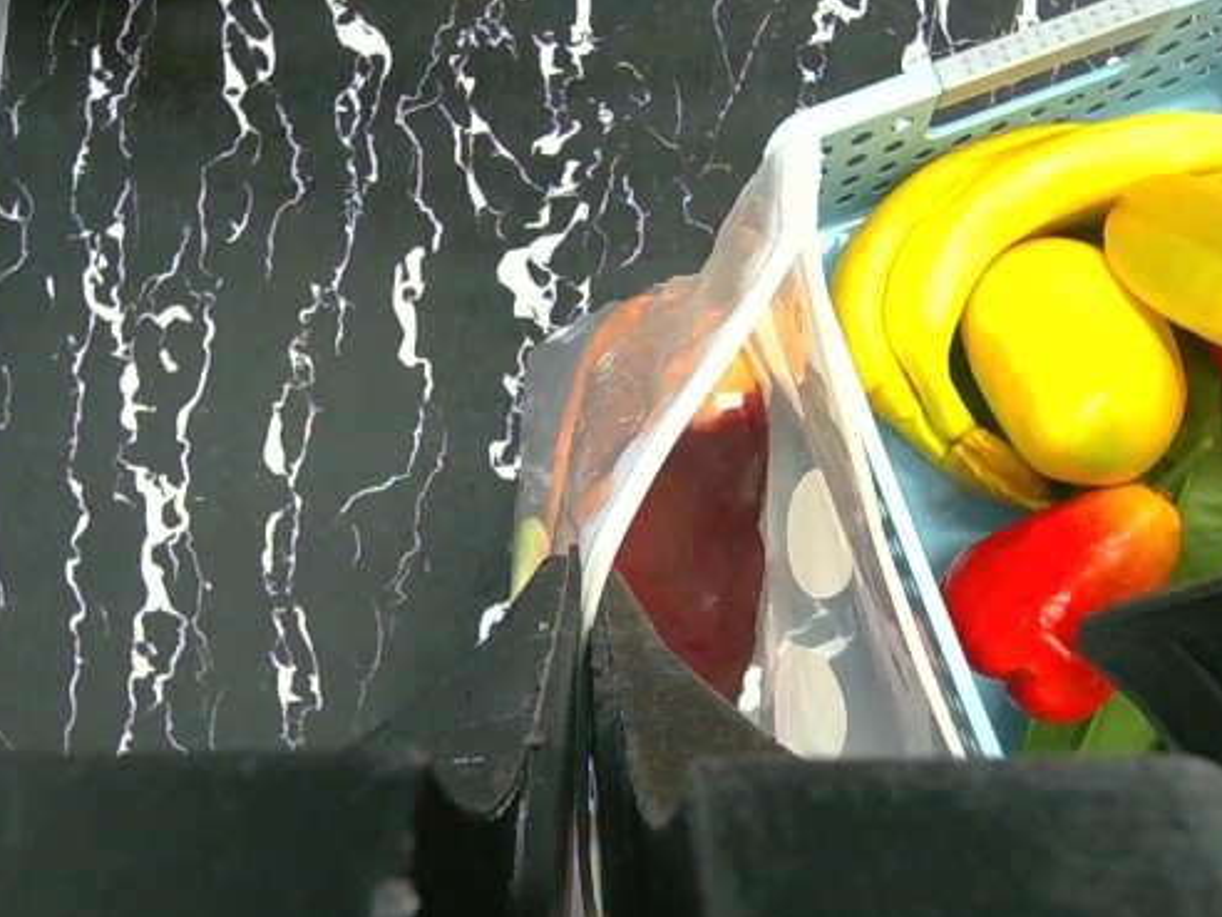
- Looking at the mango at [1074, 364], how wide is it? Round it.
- Just about 3 inches.
